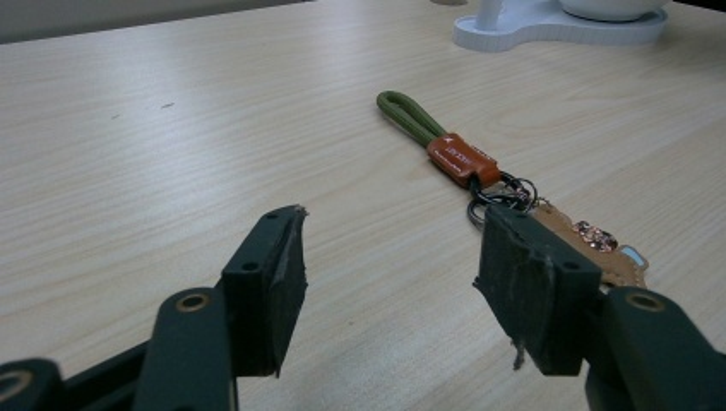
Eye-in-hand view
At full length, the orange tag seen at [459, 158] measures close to 4.1 centimeters.
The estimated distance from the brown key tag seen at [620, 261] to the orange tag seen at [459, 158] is 8.4 centimeters.
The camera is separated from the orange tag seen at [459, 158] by 19.3 centimeters.
